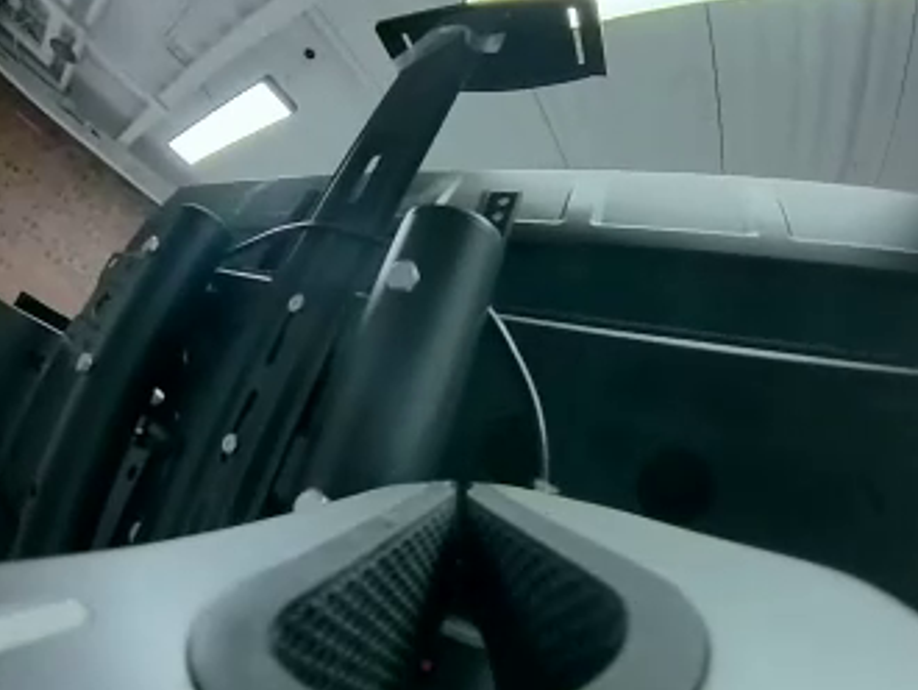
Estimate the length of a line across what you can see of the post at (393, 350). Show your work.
Real span ≈ 4.8 cm
Edge pixels: (352, 338), (469, 374)
Apparent span = √((469 - 352)² + (374 - 338)²) = 122 px
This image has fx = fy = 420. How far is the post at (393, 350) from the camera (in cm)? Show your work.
Depth = focal length × real span / apparent span = 420 × 4.8 / 122 = 16.5 cm
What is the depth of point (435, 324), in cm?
15.9
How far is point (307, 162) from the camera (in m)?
2.573
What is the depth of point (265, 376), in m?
0.226
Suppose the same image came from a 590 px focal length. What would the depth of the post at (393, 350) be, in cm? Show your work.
Depth = focal length × real span / apparent span = 590 × 4.8 / 122 = 23.2 cm
